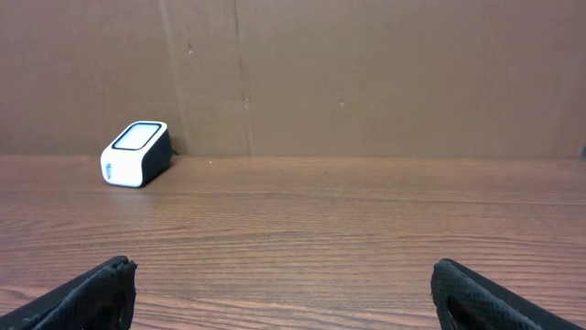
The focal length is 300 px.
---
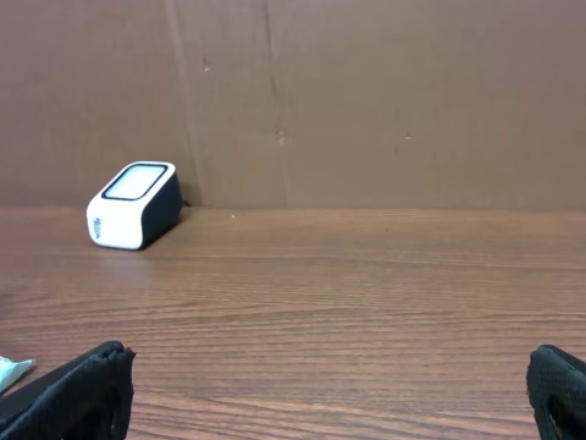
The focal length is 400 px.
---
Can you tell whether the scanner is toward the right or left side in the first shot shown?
Left
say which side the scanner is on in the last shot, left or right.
Left
